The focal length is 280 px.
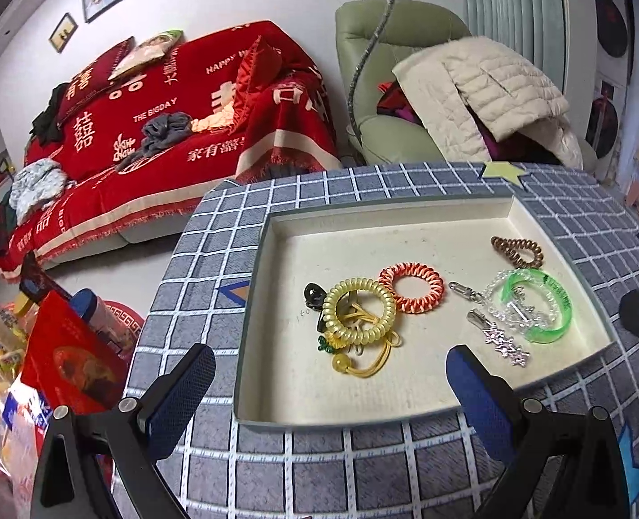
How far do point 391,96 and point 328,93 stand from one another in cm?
69.4

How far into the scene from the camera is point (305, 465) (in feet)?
0.46

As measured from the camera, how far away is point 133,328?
49.5cm

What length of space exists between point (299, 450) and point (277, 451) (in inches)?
0.59

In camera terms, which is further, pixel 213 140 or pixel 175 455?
pixel 213 140

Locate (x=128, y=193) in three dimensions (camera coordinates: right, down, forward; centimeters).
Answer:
(-79.7, -28.0, 92.9)

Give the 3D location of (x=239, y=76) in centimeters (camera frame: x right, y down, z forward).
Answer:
(-31.1, -70.0, 86.4)

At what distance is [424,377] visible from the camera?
171mm

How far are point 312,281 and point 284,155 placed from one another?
2.168ft

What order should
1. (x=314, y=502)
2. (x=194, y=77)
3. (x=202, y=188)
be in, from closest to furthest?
(x=314, y=502) → (x=202, y=188) → (x=194, y=77)

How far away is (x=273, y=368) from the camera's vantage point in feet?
0.64

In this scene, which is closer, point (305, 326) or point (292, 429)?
point (292, 429)

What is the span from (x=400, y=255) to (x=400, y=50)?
1.15 meters

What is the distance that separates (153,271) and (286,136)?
2.936 feet

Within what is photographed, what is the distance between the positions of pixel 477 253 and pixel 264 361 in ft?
0.73

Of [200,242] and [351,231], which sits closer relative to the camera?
[351,231]

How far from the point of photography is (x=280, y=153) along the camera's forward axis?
2.631 feet

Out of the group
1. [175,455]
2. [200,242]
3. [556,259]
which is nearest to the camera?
[175,455]

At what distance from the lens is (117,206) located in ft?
3.10

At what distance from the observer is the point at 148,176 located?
91.4 centimetres

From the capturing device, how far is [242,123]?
0.93 meters

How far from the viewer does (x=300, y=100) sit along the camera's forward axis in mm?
742

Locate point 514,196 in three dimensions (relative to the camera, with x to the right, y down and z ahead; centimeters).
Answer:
(22.8, -7.6, 26.2)
